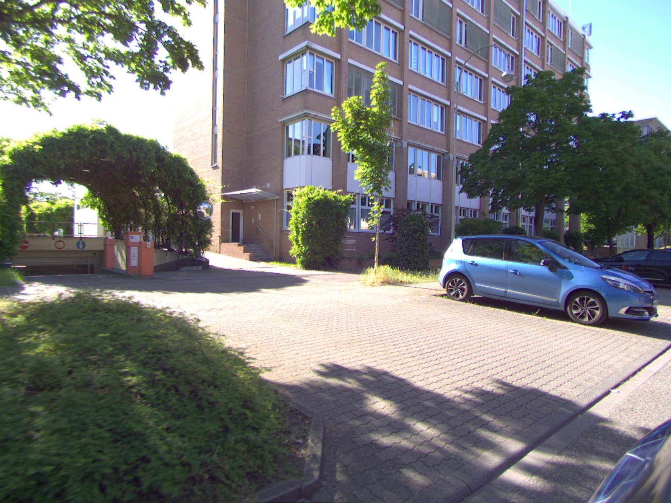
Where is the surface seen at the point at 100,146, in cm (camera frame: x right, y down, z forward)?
(-854, -367, 1453)

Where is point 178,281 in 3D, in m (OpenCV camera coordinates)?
(-4.10, 0.75, 10.59)

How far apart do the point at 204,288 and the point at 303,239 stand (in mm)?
8417

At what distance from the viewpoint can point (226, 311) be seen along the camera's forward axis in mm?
6813

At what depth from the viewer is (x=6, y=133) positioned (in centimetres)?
1450

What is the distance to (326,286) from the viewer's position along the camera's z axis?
35.7 feet

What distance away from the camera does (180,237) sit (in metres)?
18.2

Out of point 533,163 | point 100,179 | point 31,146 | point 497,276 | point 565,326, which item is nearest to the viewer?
point 565,326

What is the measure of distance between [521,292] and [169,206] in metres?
15.4

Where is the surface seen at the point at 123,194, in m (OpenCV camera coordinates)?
(-11.96, -3.08, 22.69)

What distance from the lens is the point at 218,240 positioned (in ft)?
80.8

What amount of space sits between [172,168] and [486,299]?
1266cm

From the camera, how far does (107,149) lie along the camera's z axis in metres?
14.7

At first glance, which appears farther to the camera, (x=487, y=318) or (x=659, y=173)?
(x=659, y=173)

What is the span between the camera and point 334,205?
17.6 meters

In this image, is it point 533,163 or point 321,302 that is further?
point 533,163

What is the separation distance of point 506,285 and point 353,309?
12.8ft

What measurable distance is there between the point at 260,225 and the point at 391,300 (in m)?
16.5

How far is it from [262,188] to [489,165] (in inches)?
444

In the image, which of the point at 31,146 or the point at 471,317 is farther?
the point at 31,146

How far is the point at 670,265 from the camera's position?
16.6 metres

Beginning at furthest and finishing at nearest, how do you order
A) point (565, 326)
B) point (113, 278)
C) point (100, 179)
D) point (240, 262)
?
point (100, 179), point (240, 262), point (113, 278), point (565, 326)

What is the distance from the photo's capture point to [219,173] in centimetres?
2452
